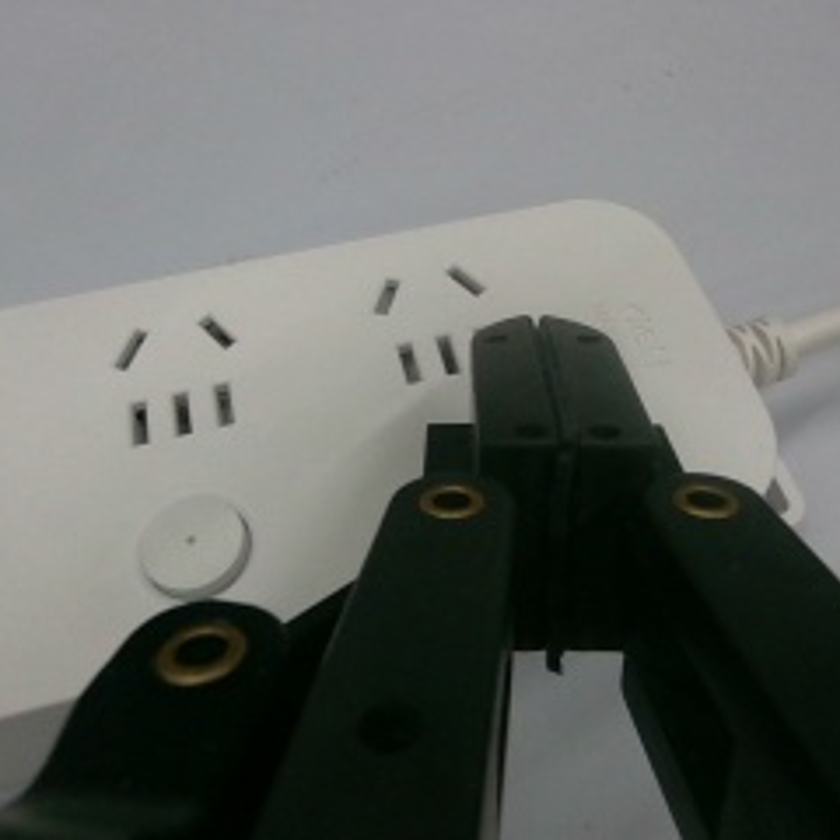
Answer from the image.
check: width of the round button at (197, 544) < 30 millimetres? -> yes
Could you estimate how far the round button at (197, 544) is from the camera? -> 0.106 metres
